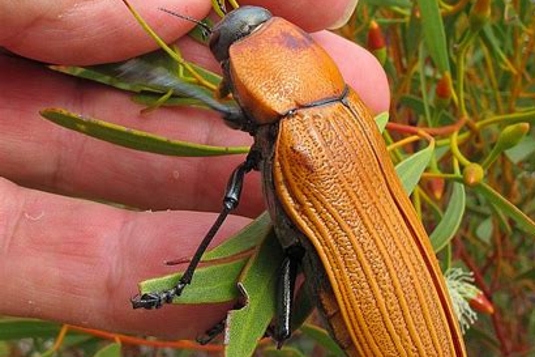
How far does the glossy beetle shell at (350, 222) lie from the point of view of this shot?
Approx. 16.3 cm
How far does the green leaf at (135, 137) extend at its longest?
Approx. 2.9 cm
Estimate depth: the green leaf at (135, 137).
Approx. 16.2 cm
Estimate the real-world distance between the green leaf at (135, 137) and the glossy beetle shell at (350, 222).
Approx. 3.2 cm
